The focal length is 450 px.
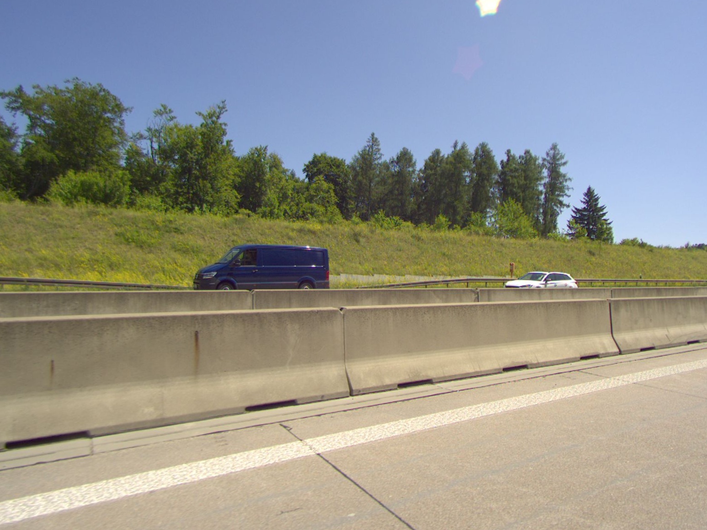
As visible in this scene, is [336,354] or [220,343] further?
[336,354]

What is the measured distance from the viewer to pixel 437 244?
43694 mm

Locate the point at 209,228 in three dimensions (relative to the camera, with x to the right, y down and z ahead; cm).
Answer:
(-1059, -260, 3292)

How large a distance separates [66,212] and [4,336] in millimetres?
29658

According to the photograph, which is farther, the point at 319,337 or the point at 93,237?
the point at 93,237

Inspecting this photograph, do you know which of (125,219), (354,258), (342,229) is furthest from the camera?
(342,229)

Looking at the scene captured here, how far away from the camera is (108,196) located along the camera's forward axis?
3321 cm

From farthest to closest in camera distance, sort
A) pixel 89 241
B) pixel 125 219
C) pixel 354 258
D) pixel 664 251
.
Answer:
pixel 664 251
pixel 125 219
pixel 89 241
pixel 354 258

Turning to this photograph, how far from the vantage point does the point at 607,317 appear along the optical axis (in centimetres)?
874

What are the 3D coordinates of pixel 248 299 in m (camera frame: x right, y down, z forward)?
(-1.98, 0.63, 8.45)

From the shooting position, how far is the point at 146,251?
91.6ft

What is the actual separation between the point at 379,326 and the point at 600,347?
4911 millimetres

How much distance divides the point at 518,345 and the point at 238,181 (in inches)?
3044

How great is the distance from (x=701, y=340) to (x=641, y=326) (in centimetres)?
171

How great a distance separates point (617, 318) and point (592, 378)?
334cm

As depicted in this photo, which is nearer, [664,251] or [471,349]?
[471,349]

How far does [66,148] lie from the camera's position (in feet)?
179

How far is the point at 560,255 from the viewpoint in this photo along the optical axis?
52282 millimetres

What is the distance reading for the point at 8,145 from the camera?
61781 millimetres

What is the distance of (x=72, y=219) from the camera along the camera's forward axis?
28306 millimetres

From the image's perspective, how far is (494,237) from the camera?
165 ft

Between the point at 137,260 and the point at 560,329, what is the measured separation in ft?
82.5

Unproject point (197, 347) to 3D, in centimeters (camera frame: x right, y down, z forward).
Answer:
(-159, 81, 457)
